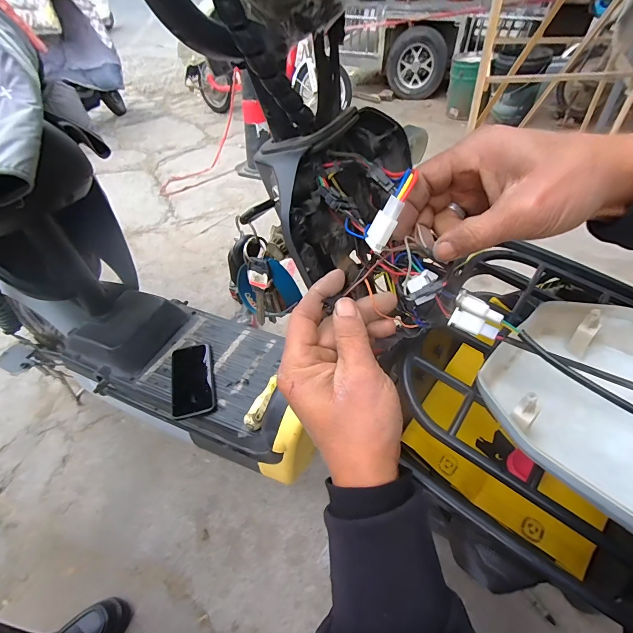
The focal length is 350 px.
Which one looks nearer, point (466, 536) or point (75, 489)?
point (466, 536)

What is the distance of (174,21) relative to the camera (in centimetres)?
21.9

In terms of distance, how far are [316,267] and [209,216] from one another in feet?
5.157

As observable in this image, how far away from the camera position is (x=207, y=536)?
740 mm

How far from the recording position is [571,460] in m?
0.234

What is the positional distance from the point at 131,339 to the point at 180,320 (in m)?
0.108

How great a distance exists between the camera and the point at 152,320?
732mm

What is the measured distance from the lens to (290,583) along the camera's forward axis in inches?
26.50

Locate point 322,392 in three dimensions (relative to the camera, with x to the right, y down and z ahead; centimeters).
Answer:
(0.4, 4.8, 21.3)

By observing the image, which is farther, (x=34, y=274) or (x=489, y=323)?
(x=34, y=274)

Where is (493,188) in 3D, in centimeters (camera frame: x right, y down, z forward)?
(11.7, -8.2, 23.6)

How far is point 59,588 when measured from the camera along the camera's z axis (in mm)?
696

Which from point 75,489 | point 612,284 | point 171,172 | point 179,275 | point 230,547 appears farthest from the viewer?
point 171,172

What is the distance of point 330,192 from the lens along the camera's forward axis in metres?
0.272

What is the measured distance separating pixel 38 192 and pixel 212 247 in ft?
3.349

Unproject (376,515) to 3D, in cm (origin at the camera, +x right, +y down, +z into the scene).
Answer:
(3.4, 11.5, 18.8)

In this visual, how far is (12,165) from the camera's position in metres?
0.419

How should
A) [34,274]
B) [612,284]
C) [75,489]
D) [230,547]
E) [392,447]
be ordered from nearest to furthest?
[392,447] → [612,284] → [34,274] → [230,547] → [75,489]

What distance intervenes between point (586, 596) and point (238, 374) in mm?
563

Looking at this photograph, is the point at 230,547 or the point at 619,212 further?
the point at 230,547

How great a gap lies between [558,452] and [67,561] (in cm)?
99.7

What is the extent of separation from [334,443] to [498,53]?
8.541ft

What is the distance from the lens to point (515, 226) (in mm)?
221
